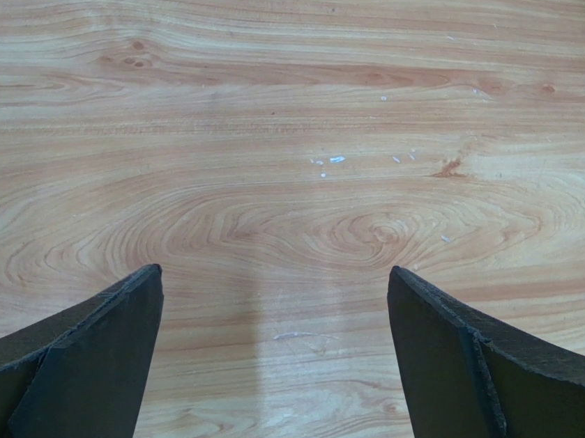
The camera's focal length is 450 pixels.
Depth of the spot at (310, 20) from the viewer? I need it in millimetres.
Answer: 279 mm
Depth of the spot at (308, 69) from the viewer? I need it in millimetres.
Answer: 270 mm
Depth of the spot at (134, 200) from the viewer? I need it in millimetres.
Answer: 223 mm
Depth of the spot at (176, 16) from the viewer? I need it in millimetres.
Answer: 254 mm
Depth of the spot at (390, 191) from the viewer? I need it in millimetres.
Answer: 266 mm
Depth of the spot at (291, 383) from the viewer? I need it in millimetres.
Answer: 223 mm
